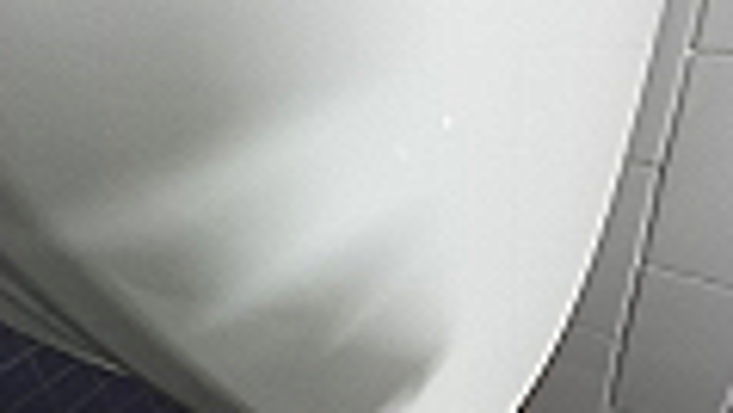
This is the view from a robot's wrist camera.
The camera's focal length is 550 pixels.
Looking through the camera, the point at (594, 311) is about 18.8 in away.
In this image, the depth of the point at (113, 397) is roughly 25.6 in.
The point at (705, 89) sits 14.5 in from the camera.
Measured from the camera, the point at (600, 385) is 19.9 in away.
From the lens, the point at (625, 274) is about 17.7 in away.
